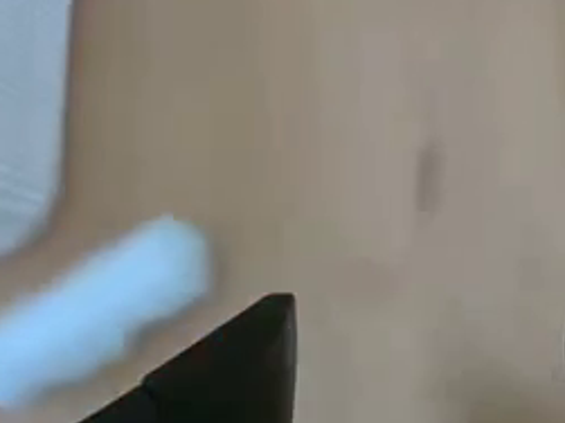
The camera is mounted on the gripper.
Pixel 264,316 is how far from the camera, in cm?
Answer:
approximately 9.7 cm
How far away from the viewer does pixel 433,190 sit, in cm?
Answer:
approximately 20.3 cm
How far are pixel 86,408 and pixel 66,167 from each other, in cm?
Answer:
approximately 7.9 cm
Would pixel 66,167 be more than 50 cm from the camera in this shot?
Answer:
no
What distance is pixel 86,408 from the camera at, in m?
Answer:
approximately 0.228 m
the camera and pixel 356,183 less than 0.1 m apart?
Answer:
no
